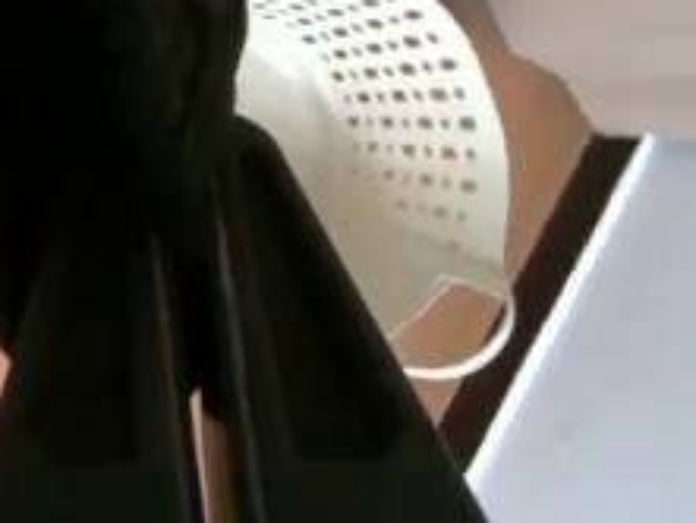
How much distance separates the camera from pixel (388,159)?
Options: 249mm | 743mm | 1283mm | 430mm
1283mm

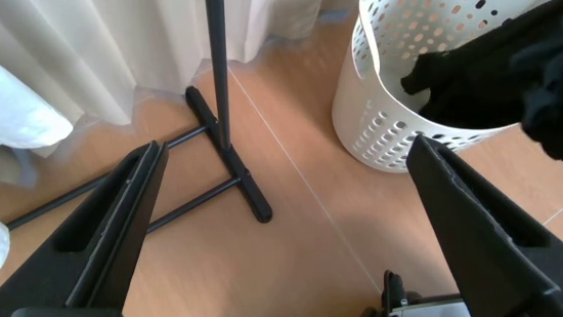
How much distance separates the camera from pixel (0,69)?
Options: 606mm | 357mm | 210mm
357mm

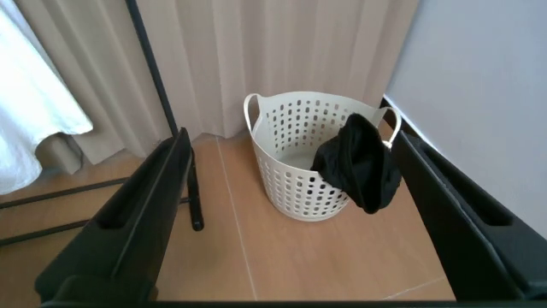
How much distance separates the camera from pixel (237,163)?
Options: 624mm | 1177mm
1177mm

